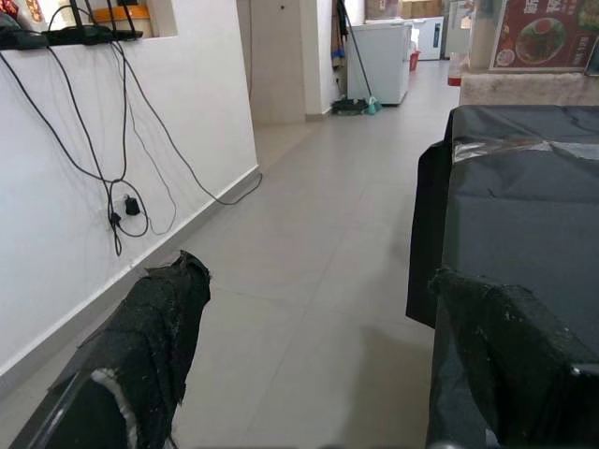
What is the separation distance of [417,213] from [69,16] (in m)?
1.210

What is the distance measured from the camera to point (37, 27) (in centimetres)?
109.9

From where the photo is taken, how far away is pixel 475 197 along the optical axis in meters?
0.320

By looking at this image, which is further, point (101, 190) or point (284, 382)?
point (101, 190)

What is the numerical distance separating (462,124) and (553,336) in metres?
0.504

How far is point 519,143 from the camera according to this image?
41.7 cm

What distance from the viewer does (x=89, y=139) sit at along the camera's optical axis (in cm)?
115.1

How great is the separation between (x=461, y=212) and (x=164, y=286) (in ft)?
0.893

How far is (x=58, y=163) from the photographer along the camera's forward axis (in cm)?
106.5

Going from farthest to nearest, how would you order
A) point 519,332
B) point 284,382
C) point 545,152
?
point 284,382, point 545,152, point 519,332

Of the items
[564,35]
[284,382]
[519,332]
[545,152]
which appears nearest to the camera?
[519,332]

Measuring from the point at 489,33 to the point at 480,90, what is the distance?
12.8 centimetres

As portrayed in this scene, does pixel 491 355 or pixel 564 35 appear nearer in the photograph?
pixel 491 355

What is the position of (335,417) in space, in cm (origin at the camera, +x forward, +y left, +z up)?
(87.0, -7.3, -45.1)

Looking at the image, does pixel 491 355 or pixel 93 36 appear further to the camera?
pixel 93 36

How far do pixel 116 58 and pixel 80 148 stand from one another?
0.319 meters

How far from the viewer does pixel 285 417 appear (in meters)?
0.881

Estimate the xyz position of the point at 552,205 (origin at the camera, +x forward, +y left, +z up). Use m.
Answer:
(0.295, -0.194, 0.013)

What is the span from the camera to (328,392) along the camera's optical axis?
0.930 meters

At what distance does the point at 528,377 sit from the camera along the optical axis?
0.219 feet

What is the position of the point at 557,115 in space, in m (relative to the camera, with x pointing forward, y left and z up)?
(0.515, -0.343, 0.144)

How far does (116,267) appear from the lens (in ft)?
4.287

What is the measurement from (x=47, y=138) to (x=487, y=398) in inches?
48.25
